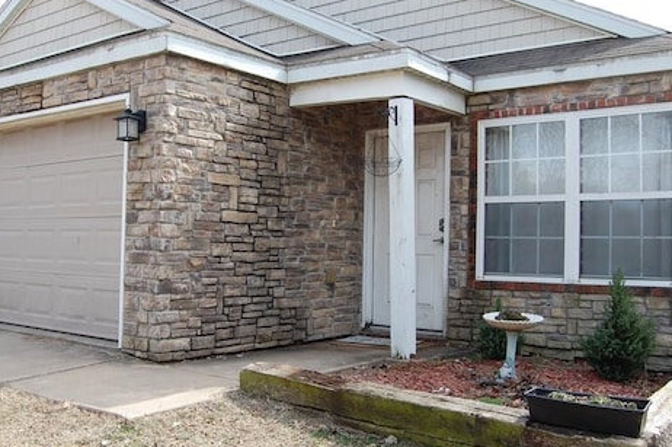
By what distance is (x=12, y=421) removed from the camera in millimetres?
4302

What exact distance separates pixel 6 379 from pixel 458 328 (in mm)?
4333

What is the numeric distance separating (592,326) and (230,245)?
3484 mm

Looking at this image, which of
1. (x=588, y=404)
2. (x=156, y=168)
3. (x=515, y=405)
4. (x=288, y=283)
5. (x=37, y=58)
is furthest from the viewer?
(x=37, y=58)

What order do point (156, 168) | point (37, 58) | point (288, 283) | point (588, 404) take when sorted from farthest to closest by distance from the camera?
point (37, 58)
point (288, 283)
point (156, 168)
point (588, 404)

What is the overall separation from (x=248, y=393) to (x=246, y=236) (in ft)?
7.26

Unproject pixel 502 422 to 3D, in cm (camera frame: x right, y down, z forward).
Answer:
(88, 105, 376)

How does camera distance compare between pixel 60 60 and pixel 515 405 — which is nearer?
pixel 515 405

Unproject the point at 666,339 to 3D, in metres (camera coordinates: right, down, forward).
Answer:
(2.92, 1.03, 6.33)

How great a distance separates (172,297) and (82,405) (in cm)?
166

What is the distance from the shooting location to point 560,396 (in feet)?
12.0

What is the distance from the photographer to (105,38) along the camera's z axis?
26.5 feet

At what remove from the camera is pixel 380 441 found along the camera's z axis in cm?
416

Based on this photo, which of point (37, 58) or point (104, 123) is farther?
point (37, 58)

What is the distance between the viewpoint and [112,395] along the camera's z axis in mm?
4852

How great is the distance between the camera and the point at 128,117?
6.15 metres

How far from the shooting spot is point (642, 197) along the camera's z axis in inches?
258

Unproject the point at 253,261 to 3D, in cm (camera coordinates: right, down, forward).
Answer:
(-81, 37, 694)

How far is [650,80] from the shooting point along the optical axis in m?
6.51

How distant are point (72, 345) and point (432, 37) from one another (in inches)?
223

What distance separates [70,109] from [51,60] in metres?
0.62

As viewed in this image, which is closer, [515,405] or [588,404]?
[588,404]

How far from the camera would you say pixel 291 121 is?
7.39m
